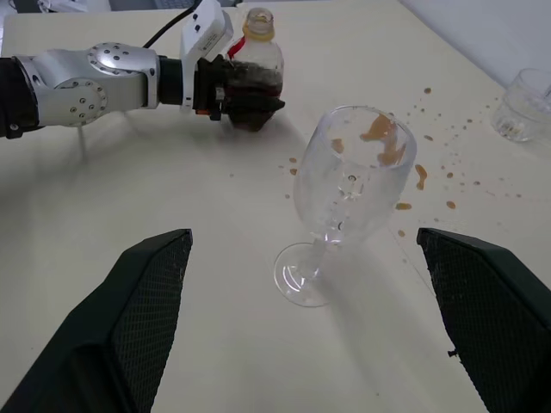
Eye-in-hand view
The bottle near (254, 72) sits 14.8 in from the camera.
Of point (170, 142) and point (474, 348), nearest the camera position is point (474, 348).
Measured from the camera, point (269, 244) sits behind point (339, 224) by 5.0 in.
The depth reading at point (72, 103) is 12.1 in.
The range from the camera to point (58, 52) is 11.8 in.
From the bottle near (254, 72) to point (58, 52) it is 7.4 in.
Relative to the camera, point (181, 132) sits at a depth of 16.5 in.
